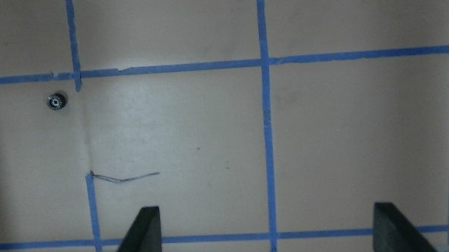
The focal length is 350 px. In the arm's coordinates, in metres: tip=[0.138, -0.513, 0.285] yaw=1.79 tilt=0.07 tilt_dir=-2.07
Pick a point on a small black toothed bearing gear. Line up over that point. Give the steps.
Small black toothed bearing gear: at (57, 101)
Going straight down, the gripper lands at: (260, 115)
Offset right in the image ≈ -0.268 m
Offset up in the image ≈ 0.025 m
Image right, in the arm's axes = (cos(yaw), sin(yaw)) = (cos(1.79), sin(1.79)) = (-0.217, 0.976)
Image up, in the arm's axes = (-sin(yaw), cos(yaw)) = (-0.976, -0.217)
Move = offset right × image right + offset up × image up = -0.268 × (-0.217, 0.976) + 0.025 × (-0.976, -0.217) = (0.034, -0.267) m
New position = tip + move = (0.138, -0.513) + (0.034, -0.267) = (0.172, -0.780) m
Length of the move = √(0.034² + (-0.267)²) = 0.269 m
Lined up already (within 0.02 m)? 0.269 ≥ 0.02, so no
